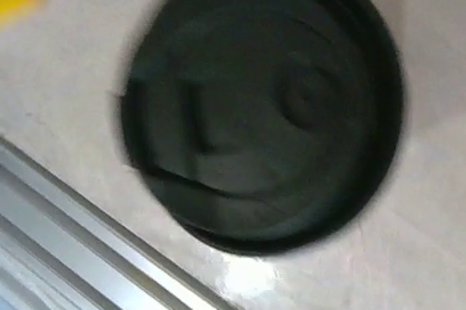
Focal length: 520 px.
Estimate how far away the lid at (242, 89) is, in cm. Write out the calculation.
True size ≈ 7.8 cm
Edge pixels: (146, 29), (384, 178)
Apparent size = √((384 − 146)² + (178 − 29)²) = 281 px
Distance = focal length × true size / apparent size = 520 × 7.8 / 281 = 14.4 cm
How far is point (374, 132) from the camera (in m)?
0.14
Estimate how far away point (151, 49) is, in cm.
14.7
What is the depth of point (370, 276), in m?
0.26
